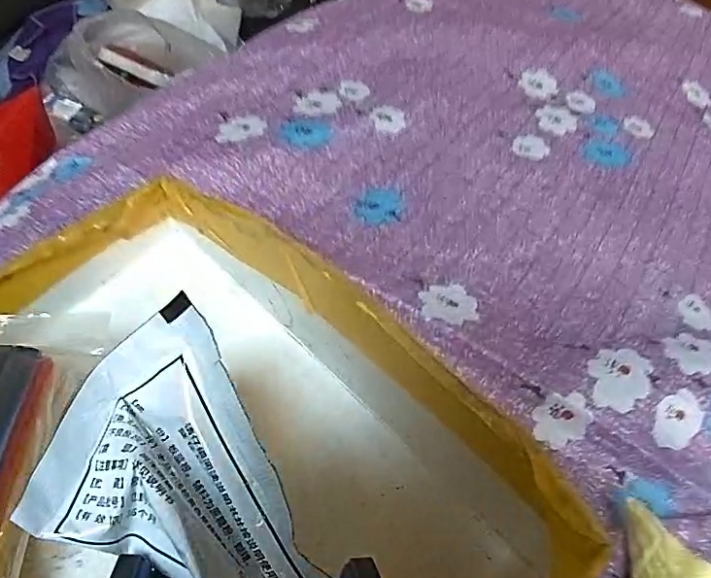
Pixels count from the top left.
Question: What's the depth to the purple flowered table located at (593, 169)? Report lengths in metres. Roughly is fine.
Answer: 0.27

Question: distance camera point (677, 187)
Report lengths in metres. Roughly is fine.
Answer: 0.26

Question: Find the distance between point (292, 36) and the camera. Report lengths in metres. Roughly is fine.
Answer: 0.33

